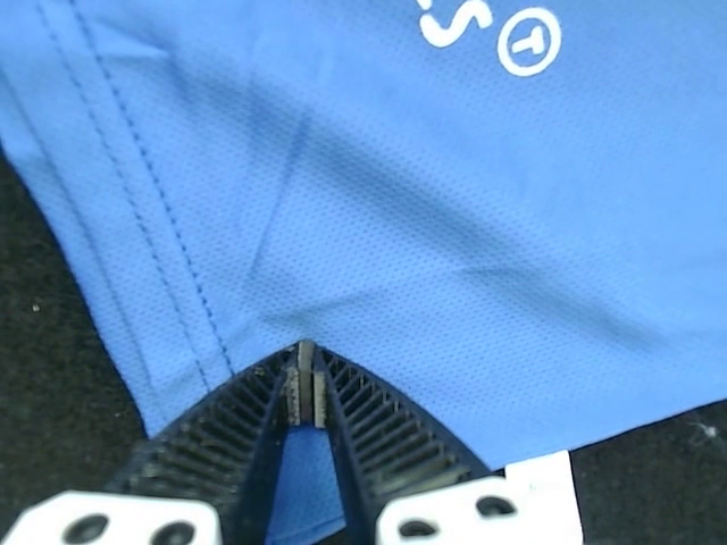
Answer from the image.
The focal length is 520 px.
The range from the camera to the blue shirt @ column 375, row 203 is 130 millimetres.
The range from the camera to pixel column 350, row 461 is 89 millimetres.
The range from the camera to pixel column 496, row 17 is 133 millimetres.
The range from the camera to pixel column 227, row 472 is 85 millimetres.
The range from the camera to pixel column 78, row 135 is 123 millimetres.
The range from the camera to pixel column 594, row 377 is 137 millimetres.
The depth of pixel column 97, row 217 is 123 millimetres.
